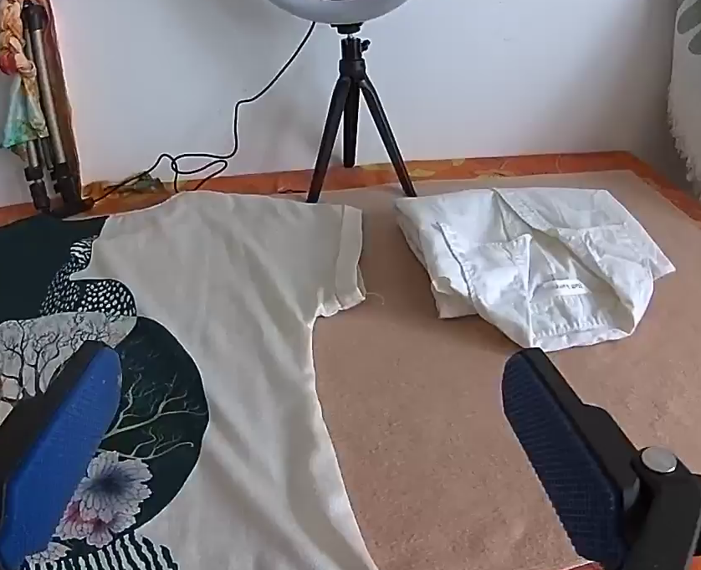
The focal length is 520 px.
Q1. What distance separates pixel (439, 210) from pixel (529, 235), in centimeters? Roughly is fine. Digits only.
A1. 9

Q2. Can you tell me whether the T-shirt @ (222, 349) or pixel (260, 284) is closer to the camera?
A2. T-shirt @ (222, 349)

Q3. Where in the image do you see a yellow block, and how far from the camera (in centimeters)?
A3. not visible

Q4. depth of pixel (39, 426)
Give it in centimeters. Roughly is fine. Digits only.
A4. 7

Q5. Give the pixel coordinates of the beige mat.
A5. (430, 448)

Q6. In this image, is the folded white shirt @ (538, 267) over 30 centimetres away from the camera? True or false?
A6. true

